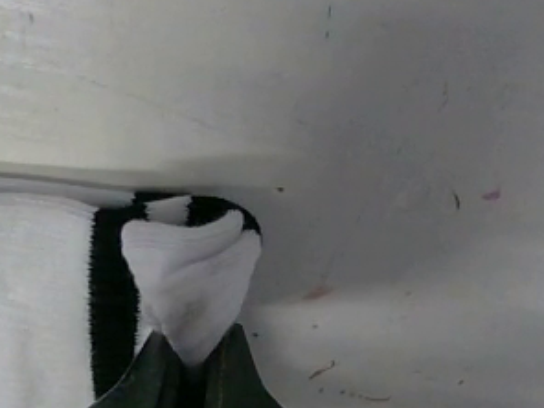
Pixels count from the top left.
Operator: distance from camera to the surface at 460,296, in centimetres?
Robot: 16.0 cm
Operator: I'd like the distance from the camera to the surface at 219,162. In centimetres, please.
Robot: 13.2 cm
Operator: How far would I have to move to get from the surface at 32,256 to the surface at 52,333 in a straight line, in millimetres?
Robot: 21 mm
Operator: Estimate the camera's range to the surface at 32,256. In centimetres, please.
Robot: 14.0 cm
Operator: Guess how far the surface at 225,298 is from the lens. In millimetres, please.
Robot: 136 mm
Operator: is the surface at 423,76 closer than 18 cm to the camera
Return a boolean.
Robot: True
